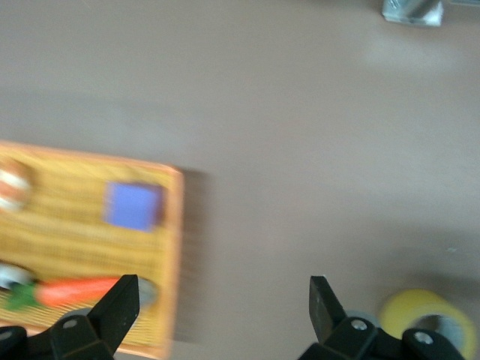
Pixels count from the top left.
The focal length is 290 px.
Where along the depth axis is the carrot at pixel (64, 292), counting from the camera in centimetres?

45.7

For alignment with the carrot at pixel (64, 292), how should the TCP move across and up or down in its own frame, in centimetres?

left: 27.3, down: 13.6

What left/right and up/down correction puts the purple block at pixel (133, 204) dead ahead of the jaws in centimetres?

left: 14.2, up: 1.1

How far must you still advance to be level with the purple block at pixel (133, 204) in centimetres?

24.3

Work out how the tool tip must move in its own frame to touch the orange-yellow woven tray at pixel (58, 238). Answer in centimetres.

left: 29.8, down: 5.7, forward: 31.4

